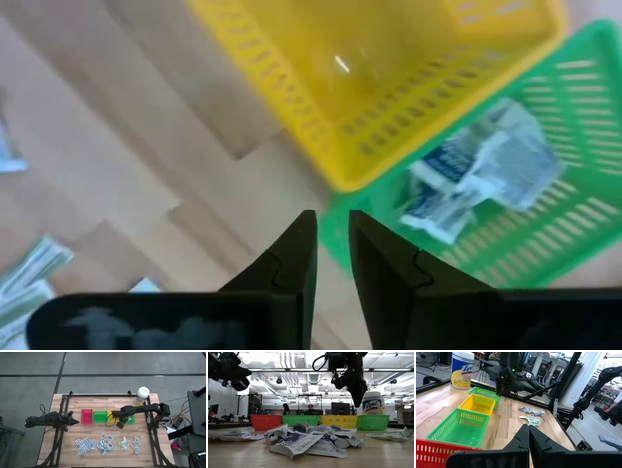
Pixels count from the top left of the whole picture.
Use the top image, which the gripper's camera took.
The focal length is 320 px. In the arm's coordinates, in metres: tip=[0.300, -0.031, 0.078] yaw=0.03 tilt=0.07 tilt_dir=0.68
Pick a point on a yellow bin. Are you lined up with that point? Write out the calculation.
Yellow bin: at (321, 146)
Spot straight below the gripper: (329, 194)
Error right in the picture ≈ -0.002 m
Error up in the picture ≈ 0.019 m
Picture right, in the arm's axes = (cos(yaw), sin(yaw)) = (cos(0.03), sin(0.03)) = (1.000, 0.030)
Picture up, in the arm's axes = (-sin(yaw), cos(yaw)) = (-0.030, 1.000)
Move = error right · picture right + error up · picture up = -0.002 · (1.000, 0.030) + 0.019 · (-0.030, 1.000) = (-0.003, 0.019) m
Target = tip + move = (0.300, -0.031) + (-0.003, 0.019) = (0.297, -0.012) m
Length of the move = √((-0.003)² + 0.019²) = 0.019 m
Lined up (within 0.02 m)? 0.019 < 0.02, so yes
